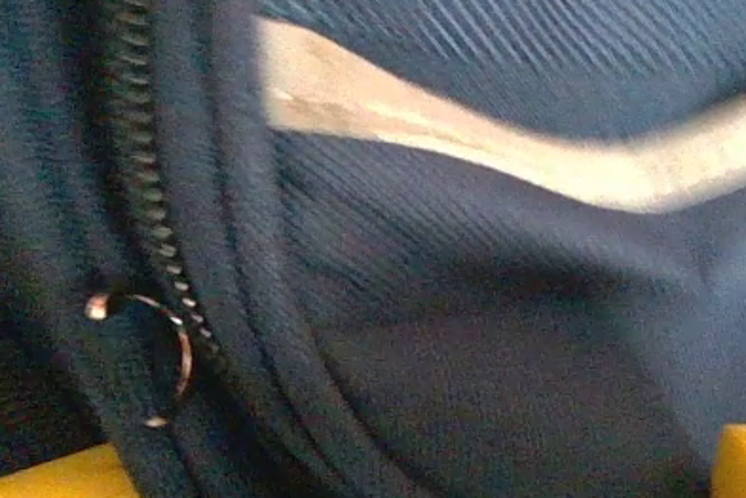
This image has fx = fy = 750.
> Determine the left-right offset of the backpack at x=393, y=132 from the fingertips. I need it in cm. Use signs: + is left.
+0.8
> What distance is the backpack from the camera at? I need it in cm.
8.0
> Where is the backpack vertically relative to where my hand is pointing, in the wrist camera image? I need it in cm. Count down as positive.
-4.3
